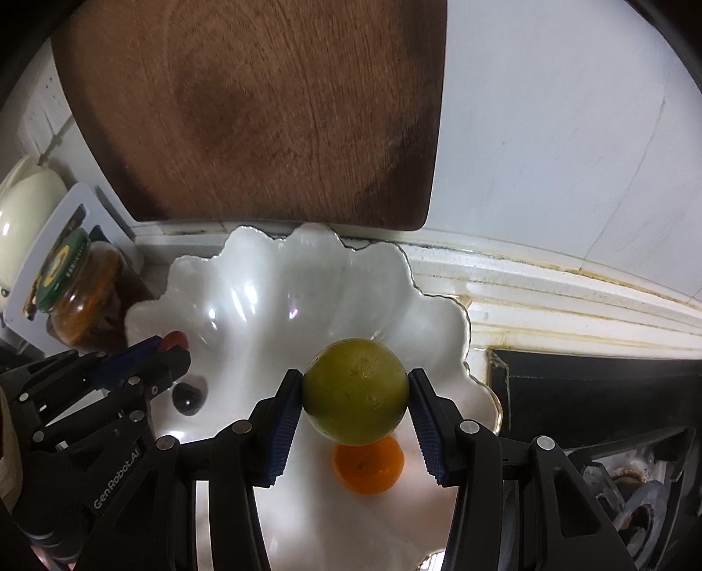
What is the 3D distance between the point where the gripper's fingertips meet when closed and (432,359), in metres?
0.064

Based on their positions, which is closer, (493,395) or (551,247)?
(493,395)

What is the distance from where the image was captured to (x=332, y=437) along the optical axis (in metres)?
0.100

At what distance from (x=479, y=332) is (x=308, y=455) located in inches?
6.70

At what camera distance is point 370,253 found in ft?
0.617

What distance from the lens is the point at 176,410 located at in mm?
186

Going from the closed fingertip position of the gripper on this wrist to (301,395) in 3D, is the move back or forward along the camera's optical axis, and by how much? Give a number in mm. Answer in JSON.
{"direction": "back", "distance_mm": 21}

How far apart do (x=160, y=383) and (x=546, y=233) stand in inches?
10.69

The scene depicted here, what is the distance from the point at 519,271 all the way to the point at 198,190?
0.253 meters

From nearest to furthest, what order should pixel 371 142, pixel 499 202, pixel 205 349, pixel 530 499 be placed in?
pixel 530 499
pixel 371 142
pixel 499 202
pixel 205 349

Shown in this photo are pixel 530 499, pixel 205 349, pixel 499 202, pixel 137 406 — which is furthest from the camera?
pixel 205 349

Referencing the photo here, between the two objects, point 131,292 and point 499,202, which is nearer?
point 499,202

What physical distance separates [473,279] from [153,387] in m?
0.238

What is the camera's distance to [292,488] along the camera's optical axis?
6.30 inches

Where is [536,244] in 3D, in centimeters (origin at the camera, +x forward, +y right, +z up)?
(17.7, 14.5, 4.6)

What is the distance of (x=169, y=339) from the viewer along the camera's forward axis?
139 mm

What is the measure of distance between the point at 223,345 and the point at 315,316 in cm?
8.6

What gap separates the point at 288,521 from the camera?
14.6 cm

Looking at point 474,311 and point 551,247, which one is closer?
point 551,247

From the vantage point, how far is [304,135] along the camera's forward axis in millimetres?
112

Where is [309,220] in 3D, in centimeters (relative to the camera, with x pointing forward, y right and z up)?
(16.3, -2.9, 5.1)

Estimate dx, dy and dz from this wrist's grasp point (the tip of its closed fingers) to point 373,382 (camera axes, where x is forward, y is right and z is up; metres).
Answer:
(-0.033, 0.006, 0.007)

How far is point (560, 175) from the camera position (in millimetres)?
120

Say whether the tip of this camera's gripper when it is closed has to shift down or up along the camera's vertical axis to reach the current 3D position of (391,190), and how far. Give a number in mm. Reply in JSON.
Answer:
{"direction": "up", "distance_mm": 94}

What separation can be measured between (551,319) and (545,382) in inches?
2.63

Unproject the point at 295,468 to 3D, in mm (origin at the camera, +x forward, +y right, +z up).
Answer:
(168, -44, -122)

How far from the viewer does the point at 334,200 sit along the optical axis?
144mm
